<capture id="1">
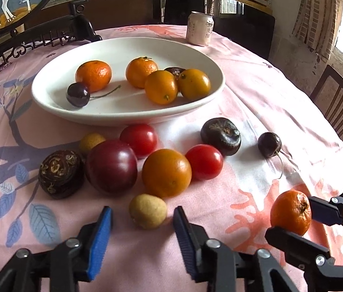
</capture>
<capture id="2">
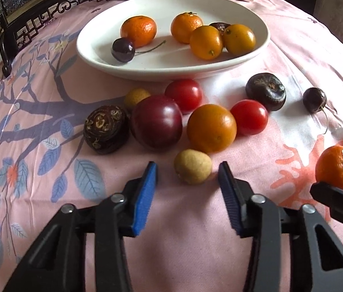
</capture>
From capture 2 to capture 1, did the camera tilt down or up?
up
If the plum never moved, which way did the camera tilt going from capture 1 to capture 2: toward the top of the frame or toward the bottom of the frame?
toward the bottom of the frame
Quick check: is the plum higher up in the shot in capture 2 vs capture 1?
yes
